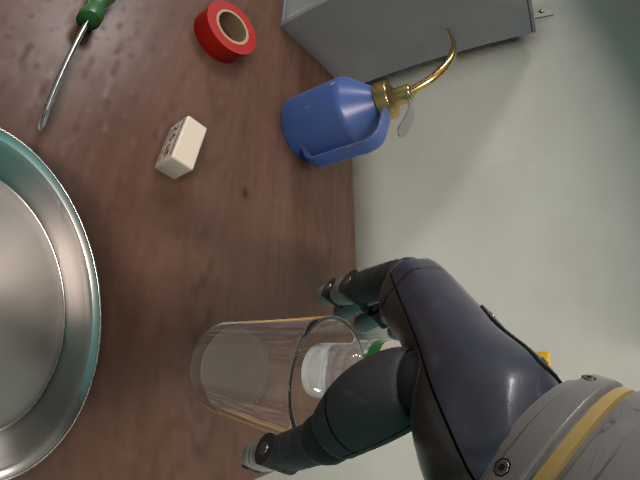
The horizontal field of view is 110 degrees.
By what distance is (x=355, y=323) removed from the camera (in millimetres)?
222

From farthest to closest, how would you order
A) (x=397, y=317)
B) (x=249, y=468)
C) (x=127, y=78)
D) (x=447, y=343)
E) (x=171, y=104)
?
1. (x=171, y=104)
2. (x=127, y=78)
3. (x=249, y=468)
4. (x=397, y=317)
5. (x=447, y=343)

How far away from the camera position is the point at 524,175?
12.83 inches

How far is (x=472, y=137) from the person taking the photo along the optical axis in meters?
0.37

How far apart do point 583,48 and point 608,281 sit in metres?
0.30

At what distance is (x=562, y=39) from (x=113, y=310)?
567mm

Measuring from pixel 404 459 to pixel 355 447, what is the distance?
0.32 meters

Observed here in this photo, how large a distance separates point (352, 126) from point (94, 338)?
0.26m

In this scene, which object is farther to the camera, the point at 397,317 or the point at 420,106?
the point at 420,106

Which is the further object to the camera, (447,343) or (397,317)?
(397,317)

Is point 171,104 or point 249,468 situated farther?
point 171,104

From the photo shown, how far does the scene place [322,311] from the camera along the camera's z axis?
34.0 cm

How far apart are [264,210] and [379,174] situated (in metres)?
0.21

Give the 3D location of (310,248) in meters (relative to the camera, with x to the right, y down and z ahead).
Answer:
(-0.010, 0.009, 0.338)

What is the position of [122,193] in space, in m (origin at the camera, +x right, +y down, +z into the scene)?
(-0.122, -0.029, 0.179)

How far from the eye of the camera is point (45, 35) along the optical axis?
0.13 metres

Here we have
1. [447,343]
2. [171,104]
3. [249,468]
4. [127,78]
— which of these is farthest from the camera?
[171,104]

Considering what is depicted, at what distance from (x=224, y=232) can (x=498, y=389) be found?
22.0cm

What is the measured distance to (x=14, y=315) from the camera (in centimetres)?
10.7

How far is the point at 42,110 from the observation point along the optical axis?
0.438ft

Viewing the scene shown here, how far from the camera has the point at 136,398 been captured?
163mm

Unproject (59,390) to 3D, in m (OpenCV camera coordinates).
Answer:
(-0.121, 0.070, 0.110)

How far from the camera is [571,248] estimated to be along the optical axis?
0.28 metres
